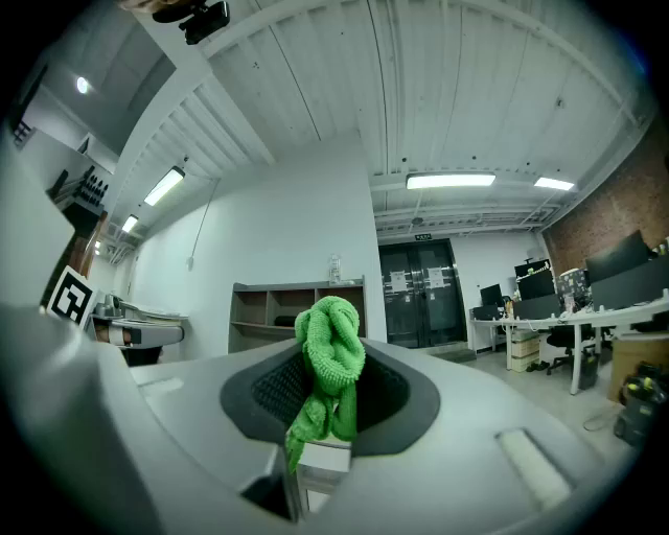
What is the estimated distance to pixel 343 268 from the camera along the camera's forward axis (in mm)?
966

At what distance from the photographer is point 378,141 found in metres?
1.503

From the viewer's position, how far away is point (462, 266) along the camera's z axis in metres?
2.996

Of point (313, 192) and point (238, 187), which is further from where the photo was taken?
point (238, 187)

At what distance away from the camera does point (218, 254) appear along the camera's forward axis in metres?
1.320

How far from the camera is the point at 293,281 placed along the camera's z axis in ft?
3.356

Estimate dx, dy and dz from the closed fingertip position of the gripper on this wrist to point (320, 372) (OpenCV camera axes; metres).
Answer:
(0.000, 0.003, -0.035)

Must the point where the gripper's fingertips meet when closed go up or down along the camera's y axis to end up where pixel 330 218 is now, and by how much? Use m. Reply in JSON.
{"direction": "up", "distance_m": 0.369}

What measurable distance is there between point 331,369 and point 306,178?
1.509m

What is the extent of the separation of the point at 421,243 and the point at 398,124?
9.149 feet

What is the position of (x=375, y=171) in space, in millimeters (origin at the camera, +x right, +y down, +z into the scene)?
(557, -1240, 1934)

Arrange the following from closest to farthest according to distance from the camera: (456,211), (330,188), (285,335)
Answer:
1. (285,335)
2. (330,188)
3. (456,211)

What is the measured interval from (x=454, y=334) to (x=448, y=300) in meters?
0.758

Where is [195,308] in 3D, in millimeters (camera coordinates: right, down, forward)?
(-1349, 445, 1212)

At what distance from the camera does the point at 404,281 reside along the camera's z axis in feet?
10.963

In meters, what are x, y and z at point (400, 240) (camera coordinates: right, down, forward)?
(1.533, -0.518, 3.482)

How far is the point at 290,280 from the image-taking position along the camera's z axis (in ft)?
3.388

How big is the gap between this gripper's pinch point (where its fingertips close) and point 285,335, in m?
0.948

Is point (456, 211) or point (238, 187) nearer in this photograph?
point (238, 187)

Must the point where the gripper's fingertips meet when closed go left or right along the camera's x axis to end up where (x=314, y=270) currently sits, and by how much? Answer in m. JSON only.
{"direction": "left", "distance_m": 0.127}

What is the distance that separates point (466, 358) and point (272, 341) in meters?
3.385

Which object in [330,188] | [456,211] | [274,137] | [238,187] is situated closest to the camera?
[330,188]

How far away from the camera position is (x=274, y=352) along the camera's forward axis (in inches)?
2.82

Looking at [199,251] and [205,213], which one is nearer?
[199,251]

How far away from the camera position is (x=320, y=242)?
3.484 feet

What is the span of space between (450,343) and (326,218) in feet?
11.775

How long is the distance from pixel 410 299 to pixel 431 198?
2086 mm
